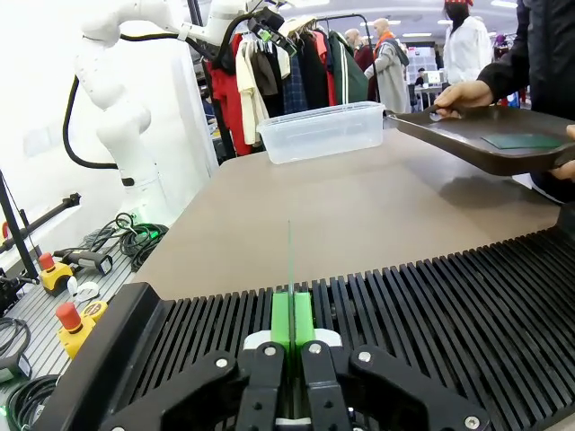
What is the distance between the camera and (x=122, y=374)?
19.9cm

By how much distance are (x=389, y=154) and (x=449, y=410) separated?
2.289 ft

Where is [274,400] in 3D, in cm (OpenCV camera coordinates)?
(-0.4, 5.4, 9.0)

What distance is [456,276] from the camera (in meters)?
0.241

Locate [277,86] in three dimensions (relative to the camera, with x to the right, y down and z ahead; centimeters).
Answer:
(-7.0, -84.8, 189.1)

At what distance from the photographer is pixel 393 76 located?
294.5 centimetres

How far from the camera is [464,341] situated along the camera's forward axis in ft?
0.589

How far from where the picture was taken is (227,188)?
0.722 m

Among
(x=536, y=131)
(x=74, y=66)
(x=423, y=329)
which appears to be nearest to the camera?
(x=423, y=329)

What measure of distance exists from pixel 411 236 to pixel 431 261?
8.6 cm

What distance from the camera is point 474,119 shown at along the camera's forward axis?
0.558 m

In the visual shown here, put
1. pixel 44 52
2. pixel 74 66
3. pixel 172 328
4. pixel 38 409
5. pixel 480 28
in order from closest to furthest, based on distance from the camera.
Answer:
pixel 172 328 < pixel 38 409 < pixel 74 66 < pixel 44 52 < pixel 480 28

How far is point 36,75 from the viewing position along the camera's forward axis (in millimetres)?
1466

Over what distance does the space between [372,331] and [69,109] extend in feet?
3.499

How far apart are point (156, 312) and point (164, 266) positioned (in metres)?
0.153

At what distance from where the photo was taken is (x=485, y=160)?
332 millimetres

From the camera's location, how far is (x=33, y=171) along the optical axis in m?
1.525

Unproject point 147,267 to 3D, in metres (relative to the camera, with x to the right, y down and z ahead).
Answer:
(-0.197, 0.061, 0.424)

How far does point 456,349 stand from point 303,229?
0.925ft

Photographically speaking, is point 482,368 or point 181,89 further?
point 181,89

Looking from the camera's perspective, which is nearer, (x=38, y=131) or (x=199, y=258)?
(x=199, y=258)

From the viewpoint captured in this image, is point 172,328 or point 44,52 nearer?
point 172,328

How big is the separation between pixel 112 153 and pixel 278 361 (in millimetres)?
898
